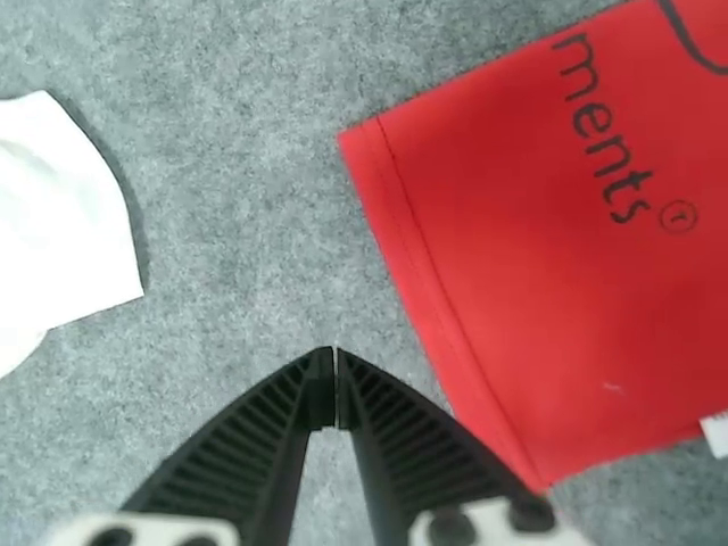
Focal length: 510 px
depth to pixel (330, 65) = 19.7 cm
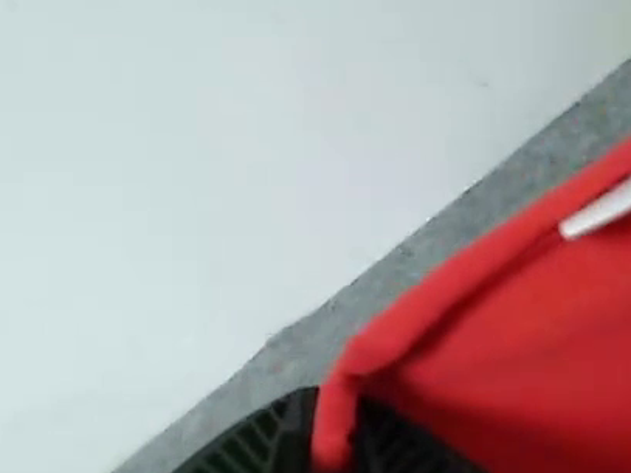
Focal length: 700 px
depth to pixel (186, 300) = 37.3 cm
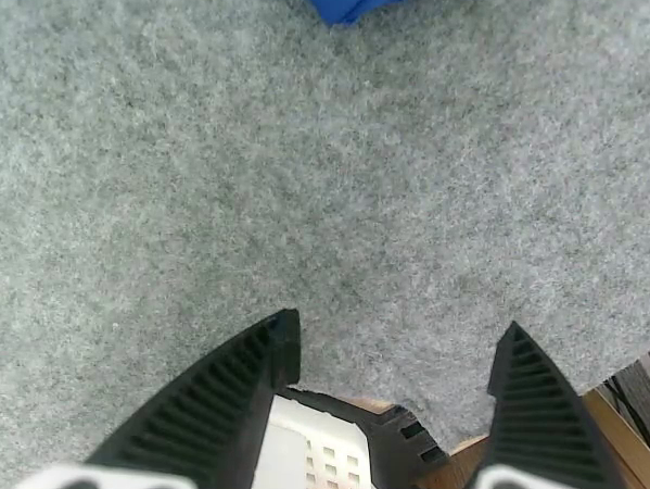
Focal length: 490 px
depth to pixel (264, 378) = 11.0 cm
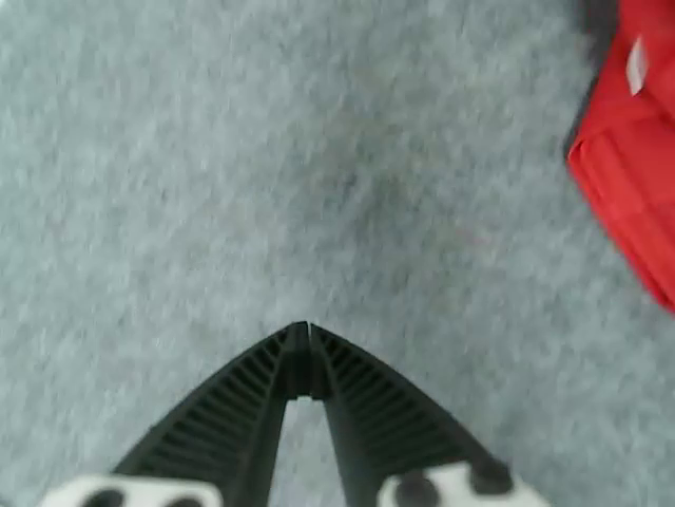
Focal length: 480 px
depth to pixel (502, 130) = 24.8 cm
